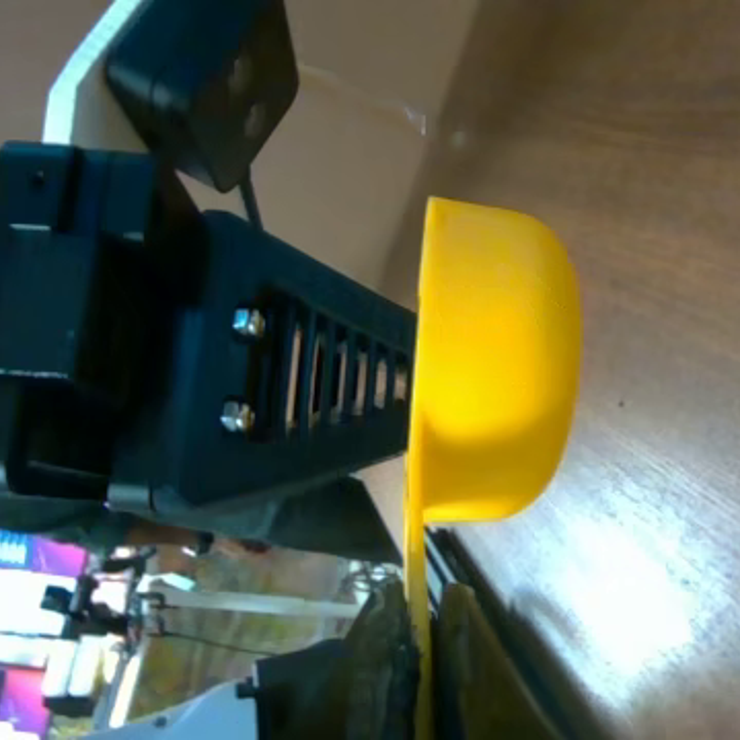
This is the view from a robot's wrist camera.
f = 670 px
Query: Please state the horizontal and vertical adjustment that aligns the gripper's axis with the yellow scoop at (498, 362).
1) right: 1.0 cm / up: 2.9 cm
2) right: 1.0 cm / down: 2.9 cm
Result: 1
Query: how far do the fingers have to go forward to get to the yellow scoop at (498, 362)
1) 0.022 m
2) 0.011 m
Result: 1
